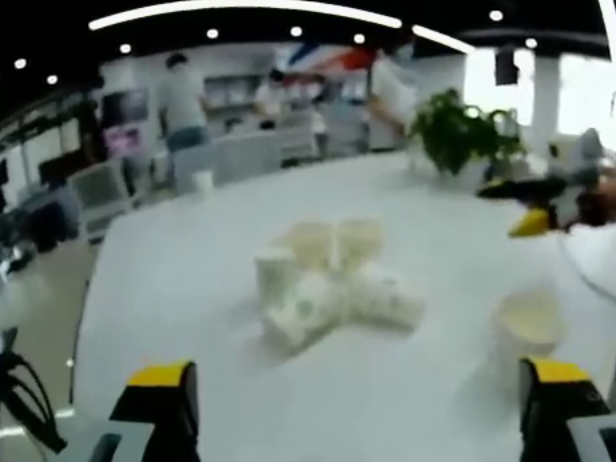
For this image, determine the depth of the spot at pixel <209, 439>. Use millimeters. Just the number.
210
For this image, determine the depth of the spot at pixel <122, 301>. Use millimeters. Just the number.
430
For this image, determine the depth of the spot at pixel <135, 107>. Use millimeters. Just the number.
2323
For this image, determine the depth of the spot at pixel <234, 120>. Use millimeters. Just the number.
4696
